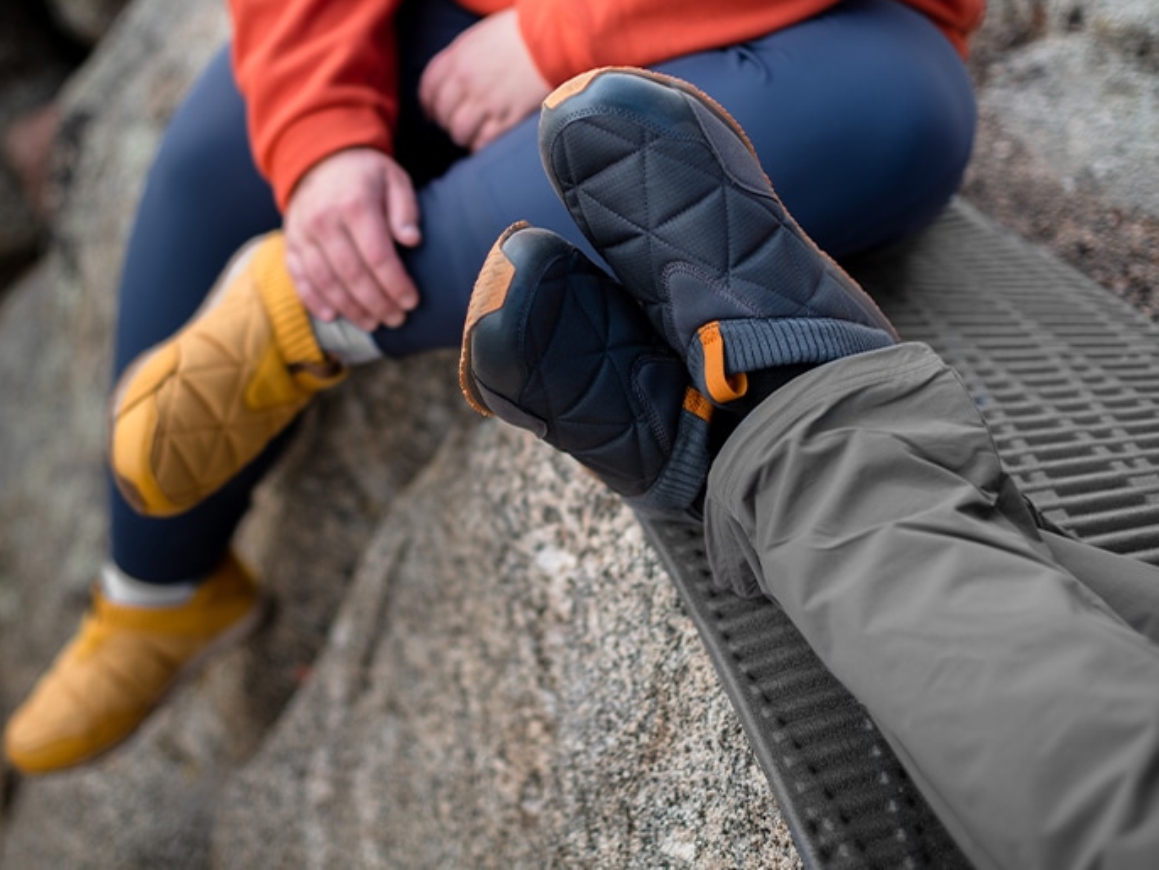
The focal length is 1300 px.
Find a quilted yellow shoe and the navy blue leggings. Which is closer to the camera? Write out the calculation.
Quilted yellow shoe: at (218, 387), depth ≈ 97.2 cm
Navy blue leggings: at (786, 88), depth ≈ 85.6 cm
Depths: 85.6 < 97.2
Answer: navy blue leggings
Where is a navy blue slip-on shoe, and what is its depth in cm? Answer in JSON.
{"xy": [700, 230], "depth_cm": 78.6}
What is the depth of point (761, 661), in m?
0.794
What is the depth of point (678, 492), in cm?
82.0
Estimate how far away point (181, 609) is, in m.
1.226
